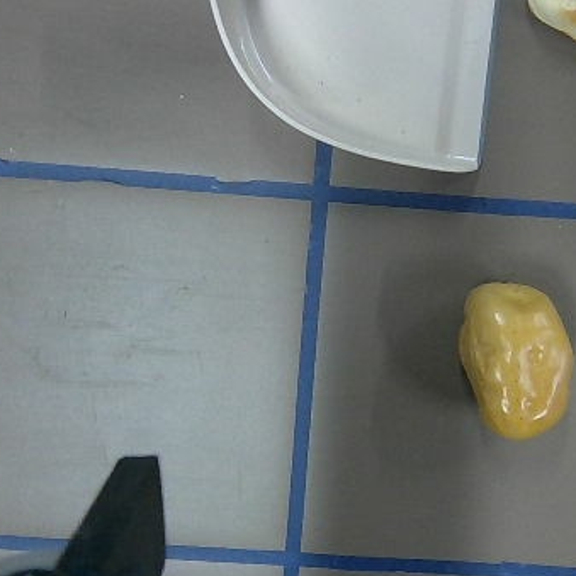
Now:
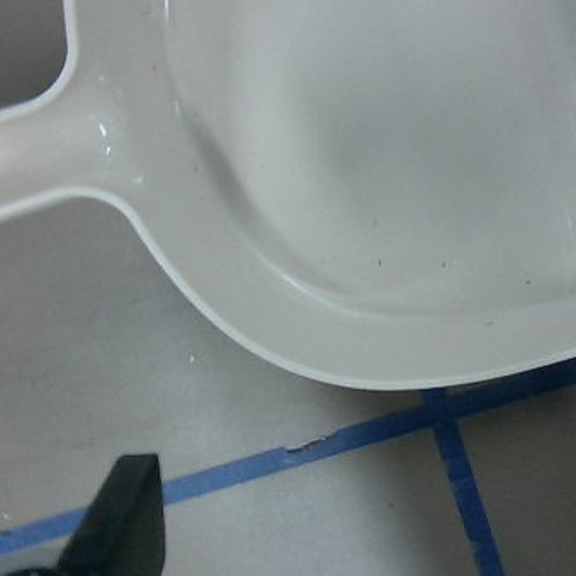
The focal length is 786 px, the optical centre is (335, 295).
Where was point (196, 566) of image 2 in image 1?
[126, 232]
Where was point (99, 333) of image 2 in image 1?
[126, 56]
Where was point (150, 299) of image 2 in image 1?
[168, 49]
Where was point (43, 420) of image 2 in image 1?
[65, 97]
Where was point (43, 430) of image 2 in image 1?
[62, 104]
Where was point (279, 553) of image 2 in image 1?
[184, 244]
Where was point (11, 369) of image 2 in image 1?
[57, 55]
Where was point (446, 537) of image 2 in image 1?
[292, 273]
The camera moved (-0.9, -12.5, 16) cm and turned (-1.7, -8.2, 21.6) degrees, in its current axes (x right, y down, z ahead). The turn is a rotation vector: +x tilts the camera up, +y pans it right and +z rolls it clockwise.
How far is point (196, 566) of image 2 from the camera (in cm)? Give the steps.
Same point in image 1: (126, 232)
Lens distortion: small
Corrected for the turn = (126, 232) rotated by (1.7, 8.2, -21.6) degrees = (228, 270)
Parallax in y = 270 - 566 = -296 px
Pixels from centre = 270 - 295 = -25 px
Depth = (focal length * move down - pixels from centre * move ahead) / parallax = (786 * (-12.5) - (-25) * 16) / (-296) = (-9825 - (-400)) / (-296) = -9425 / (-296) = 31.8 cm
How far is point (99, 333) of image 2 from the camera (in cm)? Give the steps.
Same point in image 1: (126, 56)
Lens distortion: small
Corrected for the turn = (126, 56) rotated by (1.7, 8.2, -21.6) degrees = (164, 111)
Parallax in y = 111 - 333 = -222 px
Pixels from centre = 111 - 295 = -184 px
Depth = (focal length * move down - pixels from centre * move ahead) / parallax = (786 * (-12.5) - (-184) * 16) / (-222) = (-9825 - (-2944)) / (-222) = -6881 / (-222) = 31.0 cm
